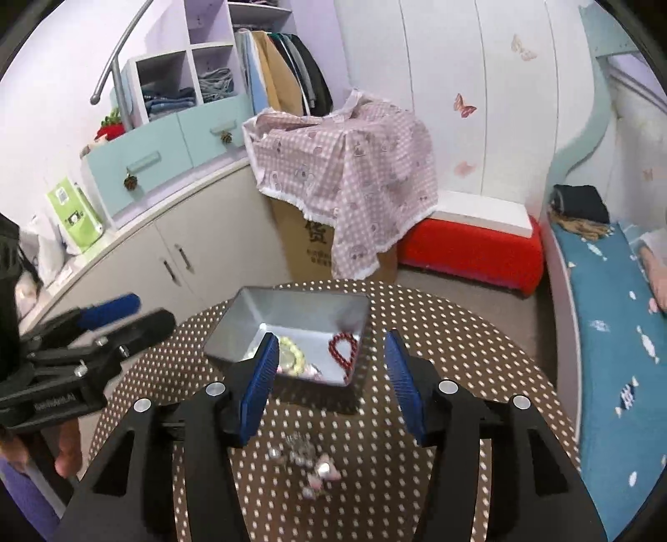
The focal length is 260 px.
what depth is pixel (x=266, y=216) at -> I'd say 1.104 m.
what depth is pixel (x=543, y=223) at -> I'd say 0.994 m.
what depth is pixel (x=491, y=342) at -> I'd say 0.241 m.
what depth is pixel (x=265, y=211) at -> I'd say 1.096 m.
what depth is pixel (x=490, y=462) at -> I'd say 0.147 m.
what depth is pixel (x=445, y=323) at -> I'd say 0.278 m.
